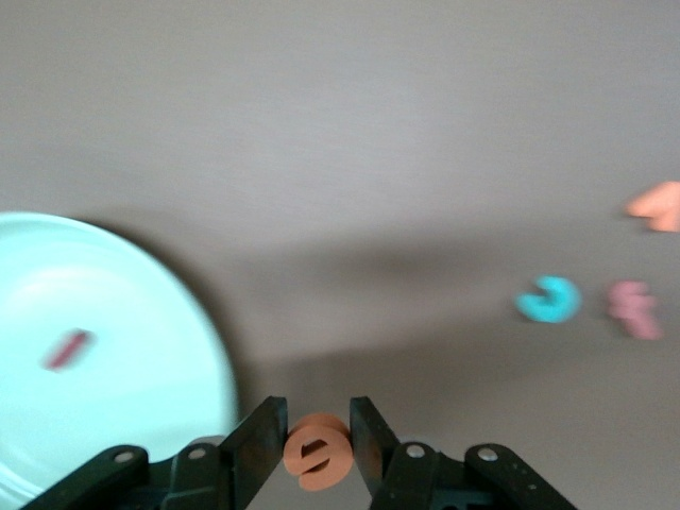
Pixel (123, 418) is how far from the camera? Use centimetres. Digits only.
23.5
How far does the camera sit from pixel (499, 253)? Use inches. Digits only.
8.7
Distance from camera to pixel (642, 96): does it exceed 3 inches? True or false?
true
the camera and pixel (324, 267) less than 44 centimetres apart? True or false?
true
